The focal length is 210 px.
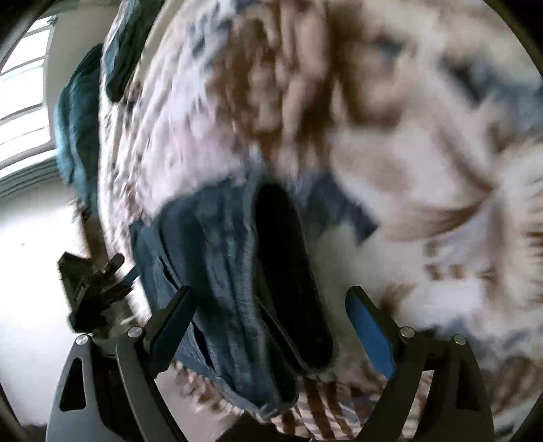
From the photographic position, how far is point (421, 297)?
93 millimetres

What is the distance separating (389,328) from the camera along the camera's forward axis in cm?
6.8

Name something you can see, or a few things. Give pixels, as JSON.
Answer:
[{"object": "jeans", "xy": [231, 272]}]

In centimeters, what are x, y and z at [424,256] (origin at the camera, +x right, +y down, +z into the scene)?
(8.5, 1.4, 8.9)

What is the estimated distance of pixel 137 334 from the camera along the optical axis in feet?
0.21

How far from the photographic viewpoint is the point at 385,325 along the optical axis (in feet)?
0.23

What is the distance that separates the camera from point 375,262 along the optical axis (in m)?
0.11

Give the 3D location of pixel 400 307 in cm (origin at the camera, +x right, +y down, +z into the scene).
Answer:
(8.2, 4.8, 10.3)

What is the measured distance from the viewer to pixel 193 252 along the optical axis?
0.11m

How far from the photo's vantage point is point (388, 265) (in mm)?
105

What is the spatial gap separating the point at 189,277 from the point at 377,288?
0.365 ft

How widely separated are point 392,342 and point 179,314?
0.303 feet

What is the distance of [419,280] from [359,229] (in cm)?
4.8

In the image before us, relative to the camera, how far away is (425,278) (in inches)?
3.56

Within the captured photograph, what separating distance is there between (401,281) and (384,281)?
0.01 meters
